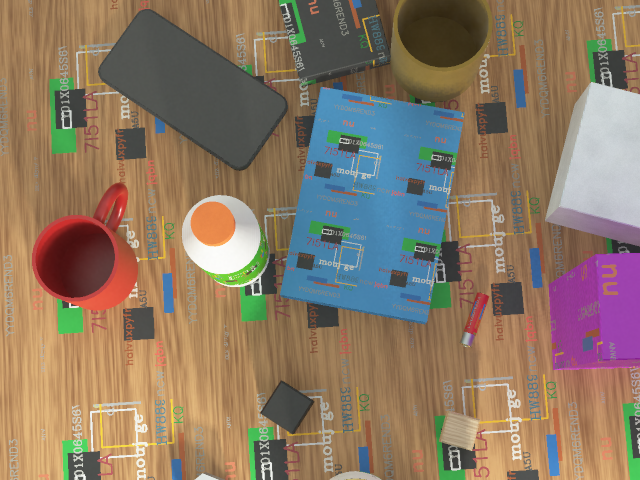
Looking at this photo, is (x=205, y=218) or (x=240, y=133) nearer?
(x=205, y=218)

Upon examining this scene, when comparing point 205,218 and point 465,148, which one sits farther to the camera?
point 465,148

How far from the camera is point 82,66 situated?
1029 millimetres

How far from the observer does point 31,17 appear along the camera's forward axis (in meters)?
1.036

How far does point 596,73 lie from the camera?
1015mm

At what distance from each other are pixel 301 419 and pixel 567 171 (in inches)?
11.12

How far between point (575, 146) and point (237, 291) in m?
0.295

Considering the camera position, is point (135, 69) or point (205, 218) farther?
point (135, 69)

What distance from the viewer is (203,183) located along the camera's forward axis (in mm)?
1012

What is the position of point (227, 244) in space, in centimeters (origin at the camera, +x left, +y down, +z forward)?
(6.5, 0.3, 85.8)

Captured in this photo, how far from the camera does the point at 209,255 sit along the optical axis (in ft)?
2.846

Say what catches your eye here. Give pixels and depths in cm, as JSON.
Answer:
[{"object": "mug", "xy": [87, 256], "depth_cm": 100.2}, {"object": "block", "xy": [459, 430], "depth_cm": 95.3}]

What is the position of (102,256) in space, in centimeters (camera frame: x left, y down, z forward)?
(17.9, 1.4, 100.2)

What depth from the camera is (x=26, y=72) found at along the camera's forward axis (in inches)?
40.52

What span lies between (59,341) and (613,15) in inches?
21.07

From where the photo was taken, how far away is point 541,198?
1.002 meters

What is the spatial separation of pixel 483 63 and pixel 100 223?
1.134 feet

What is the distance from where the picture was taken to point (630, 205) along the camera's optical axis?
92.5 centimetres
